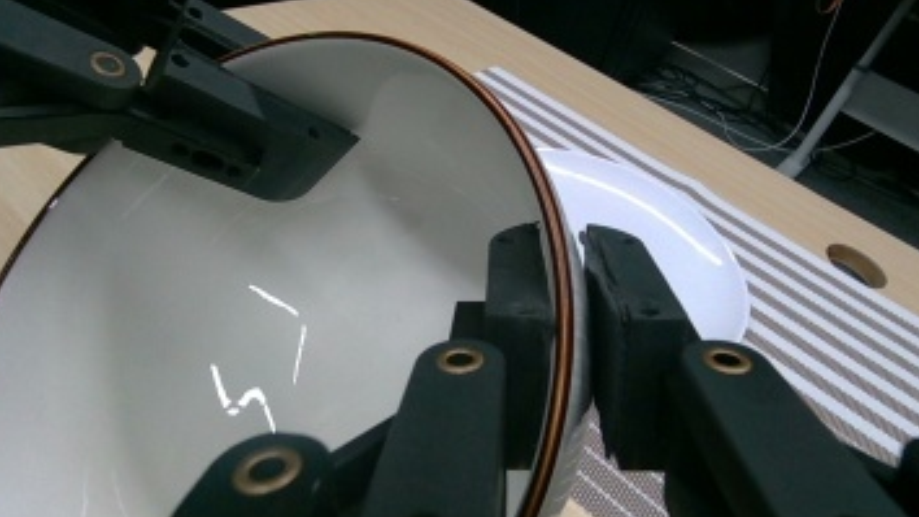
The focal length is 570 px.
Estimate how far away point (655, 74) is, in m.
2.267
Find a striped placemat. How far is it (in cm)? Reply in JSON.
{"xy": [868, 359], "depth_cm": 36.8}
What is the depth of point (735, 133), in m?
2.058
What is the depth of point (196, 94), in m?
0.106
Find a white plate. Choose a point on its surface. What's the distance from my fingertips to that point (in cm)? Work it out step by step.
Where the fingertips would meet: pixel (557, 266), depth ≈ 11.2 cm
White plate: pixel (616, 198), depth ≈ 41.2 cm
Ahead = object depth - fingertip depth = 41.2 - 11.2 = 30.0 cm
Right of the fingertips ≈ 6.7 cm
Down from the fingertips ≈ -3.2 cm
Straight-line distance = √(ahead² + right² + down²) = √(30.0² + 6.7² + (-3.2)²) = 30.9 cm
